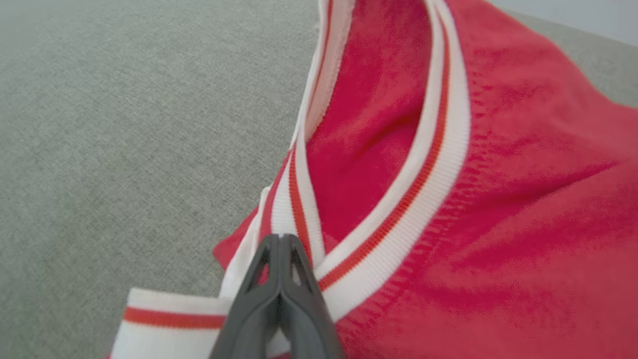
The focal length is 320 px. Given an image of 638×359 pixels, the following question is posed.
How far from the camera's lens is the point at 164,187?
0.155 meters

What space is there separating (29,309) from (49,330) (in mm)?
16

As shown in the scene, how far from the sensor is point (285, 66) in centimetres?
21.4

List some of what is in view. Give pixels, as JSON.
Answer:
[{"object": "garment", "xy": [486, 224]}]

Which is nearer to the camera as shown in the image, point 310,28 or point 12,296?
point 12,296

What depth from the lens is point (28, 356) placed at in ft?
0.360

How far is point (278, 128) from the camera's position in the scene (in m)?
0.177

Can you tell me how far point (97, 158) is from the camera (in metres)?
0.166

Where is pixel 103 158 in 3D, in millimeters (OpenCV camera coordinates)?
(-120, -12, 166)

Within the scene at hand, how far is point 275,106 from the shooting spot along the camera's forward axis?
0.188 m

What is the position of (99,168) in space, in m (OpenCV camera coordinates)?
(-0.120, -0.006, 0.163)

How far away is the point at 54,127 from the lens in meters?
0.184

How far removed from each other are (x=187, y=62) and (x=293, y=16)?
0.095 m

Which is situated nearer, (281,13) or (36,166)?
(36,166)

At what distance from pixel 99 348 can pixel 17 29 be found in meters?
0.346

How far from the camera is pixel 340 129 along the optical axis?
143 mm

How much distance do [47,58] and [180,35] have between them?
113 mm

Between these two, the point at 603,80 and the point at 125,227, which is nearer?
the point at 125,227
